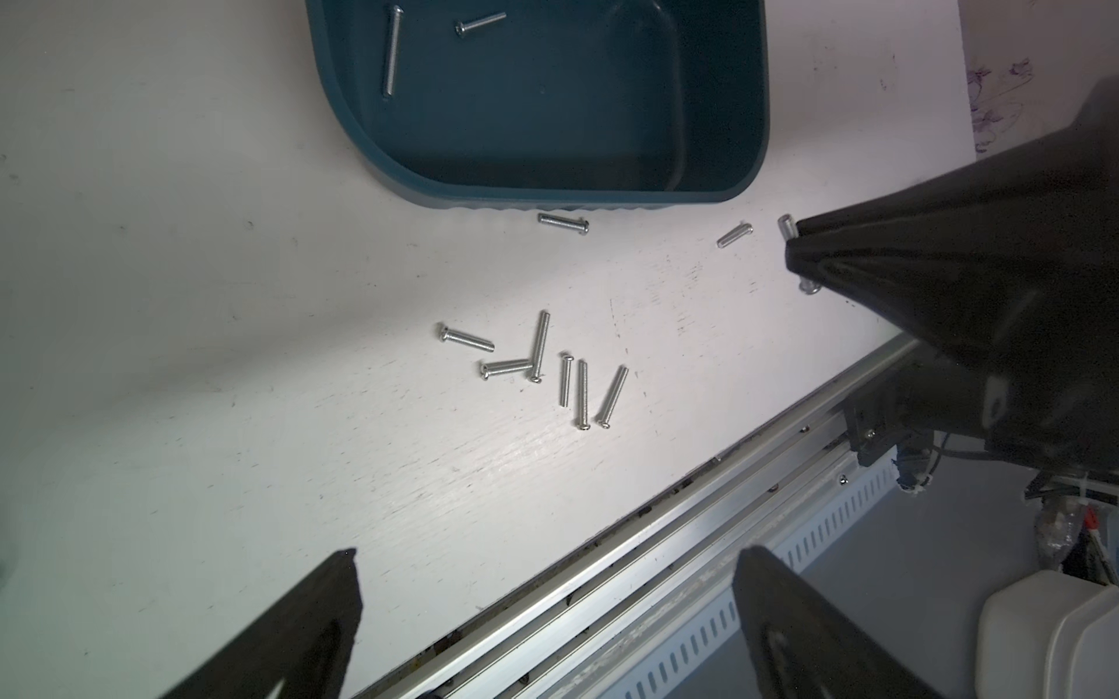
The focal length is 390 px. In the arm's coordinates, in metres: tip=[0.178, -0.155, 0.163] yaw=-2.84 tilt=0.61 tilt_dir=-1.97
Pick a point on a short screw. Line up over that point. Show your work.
Short screw: pixel (565, 367)
Going straight down, the gripper lands at: (449, 430)
Offset right in the image ≈ 0.076 m
Offset up in the image ≈ 0.033 m
Image right, in the arm's axes = (cos(yaw), sin(yaw)) = (cos(-2.84), sin(-2.84)) = (-0.955, -0.297)
Image up, in the arm's axes = (-sin(yaw), cos(yaw)) = (0.297, -0.955)
Move = offset right × image right + offset up × image up = 0.076 × (-0.955, -0.297) + 0.033 × (0.297, -0.955) = (-0.063, -0.054) m
Goal = tip + move = (0.178, -0.155) + (-0.063, -0.054) = (0.115, -0.209) m
Distance to move = √((-0.063)² + (-0.054)²) = 0.083 m
Lined up already (within 0.02 m)? 0.083 ≥ 0.02, so no
